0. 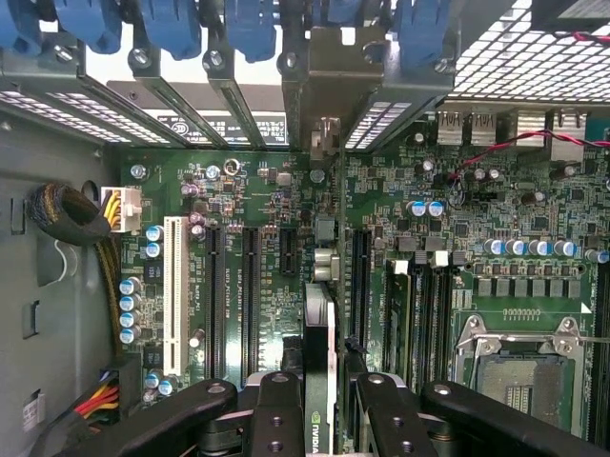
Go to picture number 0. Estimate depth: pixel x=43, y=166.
Roughly 0.157 m

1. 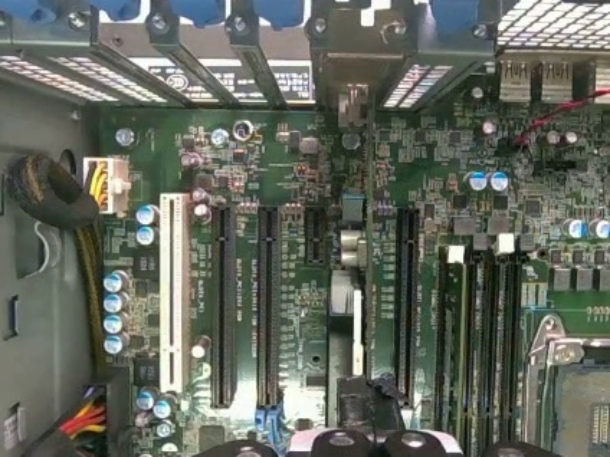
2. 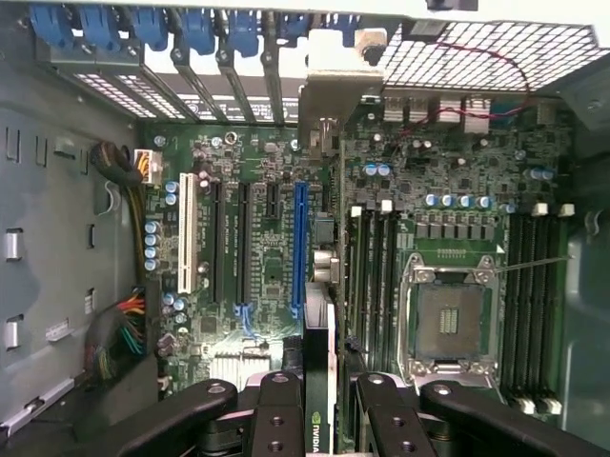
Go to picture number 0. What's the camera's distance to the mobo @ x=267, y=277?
Roughly 0.213 m

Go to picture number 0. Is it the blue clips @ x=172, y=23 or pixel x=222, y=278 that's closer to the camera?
The blue clips @ x=172, y=23

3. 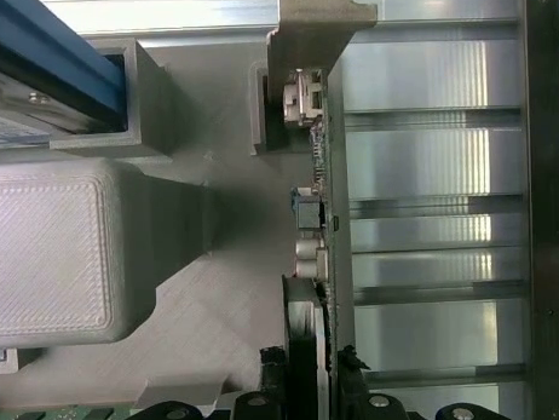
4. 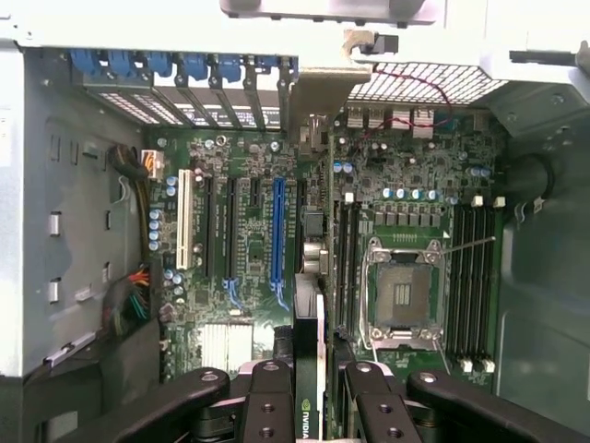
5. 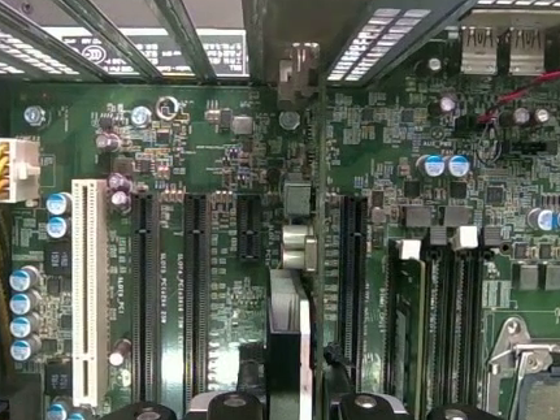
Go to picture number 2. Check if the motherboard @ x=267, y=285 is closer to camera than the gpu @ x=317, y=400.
No

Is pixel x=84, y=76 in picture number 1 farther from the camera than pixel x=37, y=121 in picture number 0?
Yes

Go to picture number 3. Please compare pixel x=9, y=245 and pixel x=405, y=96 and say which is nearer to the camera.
Pixel x=9, y=245

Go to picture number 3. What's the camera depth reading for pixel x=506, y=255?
Roughly 0.218 m

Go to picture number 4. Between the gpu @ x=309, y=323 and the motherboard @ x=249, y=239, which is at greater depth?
The motherboard

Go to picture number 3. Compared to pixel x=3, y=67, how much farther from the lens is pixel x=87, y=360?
Roughly 0.110 m

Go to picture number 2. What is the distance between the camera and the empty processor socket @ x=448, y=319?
Roughly 0.286 m

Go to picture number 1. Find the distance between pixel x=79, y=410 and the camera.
Roughly 0.228 m

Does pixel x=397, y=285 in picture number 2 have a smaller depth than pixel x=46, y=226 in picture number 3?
No

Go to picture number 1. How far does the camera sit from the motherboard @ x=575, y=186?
Roughly 0.249 m

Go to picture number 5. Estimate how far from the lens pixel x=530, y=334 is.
Roughly 0.210 m

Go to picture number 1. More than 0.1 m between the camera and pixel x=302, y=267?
Yes

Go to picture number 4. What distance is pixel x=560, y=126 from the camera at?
Roughly 0.241 m

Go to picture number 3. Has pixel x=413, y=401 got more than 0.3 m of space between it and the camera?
No

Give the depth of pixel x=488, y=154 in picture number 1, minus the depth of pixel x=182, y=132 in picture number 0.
0.076 m

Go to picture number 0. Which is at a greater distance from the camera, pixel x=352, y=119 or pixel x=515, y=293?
Pixel x=515, y=293

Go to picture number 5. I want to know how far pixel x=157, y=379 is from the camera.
Roughly 0.204 m

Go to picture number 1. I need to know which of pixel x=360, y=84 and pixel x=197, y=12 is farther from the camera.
Pixel x=360, y=84

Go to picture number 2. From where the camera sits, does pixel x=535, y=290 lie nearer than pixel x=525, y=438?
No

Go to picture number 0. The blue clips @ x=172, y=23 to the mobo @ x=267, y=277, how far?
Roughly 0.146 m

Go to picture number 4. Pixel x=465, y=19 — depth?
Roughly 0.344 m

